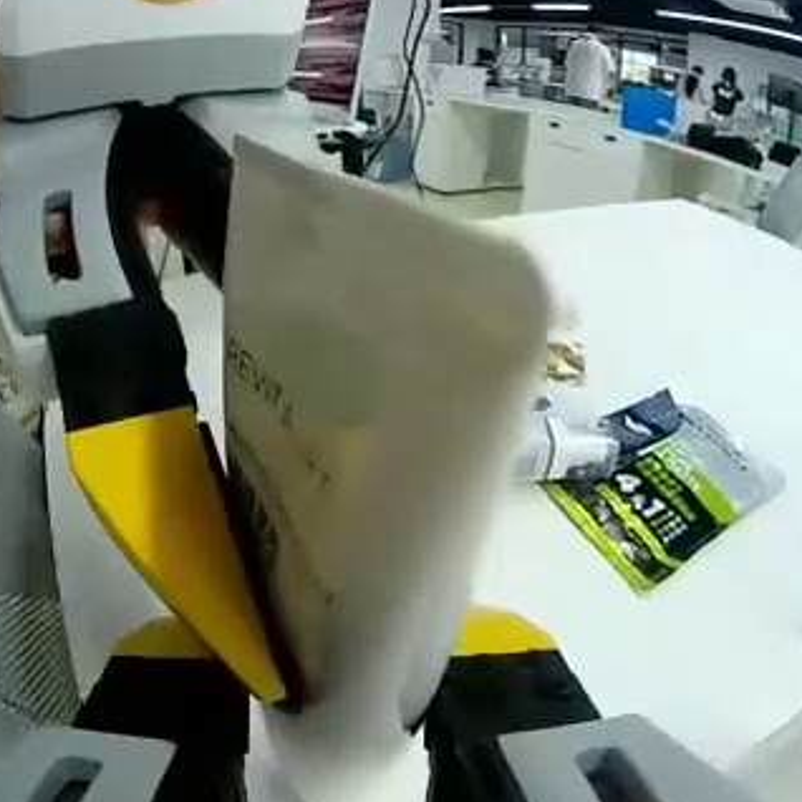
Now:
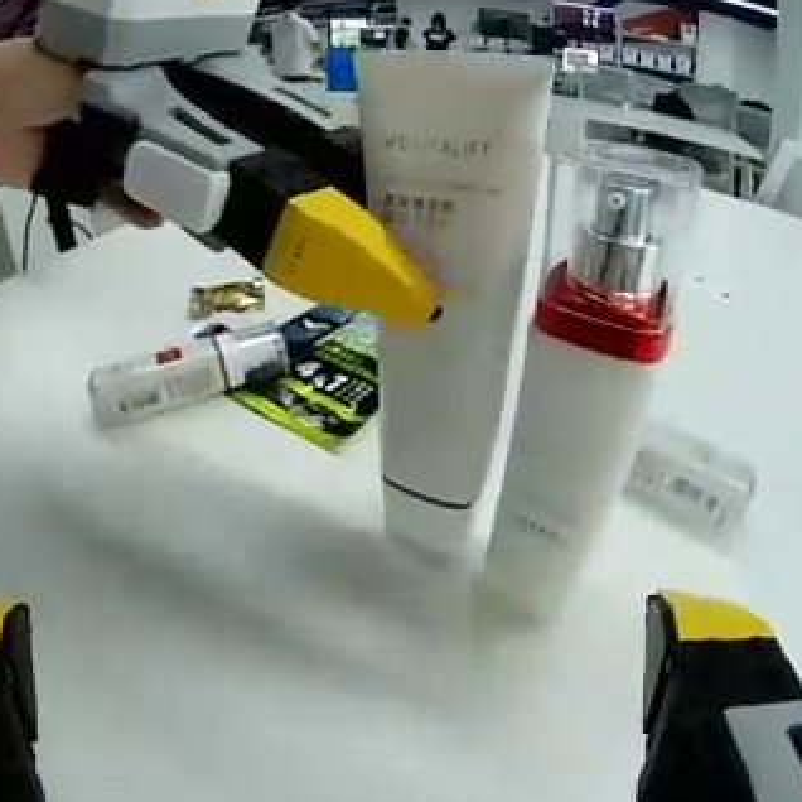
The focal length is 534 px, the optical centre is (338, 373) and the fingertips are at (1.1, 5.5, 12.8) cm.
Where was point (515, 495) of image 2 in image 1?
out of view
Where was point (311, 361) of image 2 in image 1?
[631, 474]
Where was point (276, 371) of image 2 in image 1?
[596, 475]
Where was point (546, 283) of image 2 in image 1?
out of view
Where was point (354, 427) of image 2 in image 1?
[664, 571]
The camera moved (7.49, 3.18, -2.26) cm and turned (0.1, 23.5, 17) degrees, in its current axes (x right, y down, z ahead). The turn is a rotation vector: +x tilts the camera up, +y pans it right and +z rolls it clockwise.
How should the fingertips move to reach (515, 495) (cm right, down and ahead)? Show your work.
Same point in image 1: out of view, so can't triangulate
Depth ≈ 16.5 cm
Right of the camera ≈ 5.8 cm
Down from the camera ≈ 4.0 cm
From the fingertips = (right, down, depth) - fingertips = (5.8, 4.0, 16.5) - (1.1, 5.5, 12.8) = (4.7, -1.5, 3.7) cm
Is that point where the fingertips would close? no
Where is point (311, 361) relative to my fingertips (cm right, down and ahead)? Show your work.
Same point in image 1: (631, 474)
Lens distortion: too large to triangulate
Depth ≈ 34.0 cm
Right of the camera = (x - centre x) · depth / focal length = (311 - 338) · 34.0 / 534 = -1.7 cm
Down from the camera = (y - centre y) · depth / focal length = (361 - 373) · 34.0 / 534 = -0.8 cm
From the fingertips = (right, down, depth) - fingertips = (-1.7, -0.8, 34.0) - (1.1, 5.5, 12.8) = (-2.8, -6.3, 21.2) cm
Is that point where the fingertips would close? no
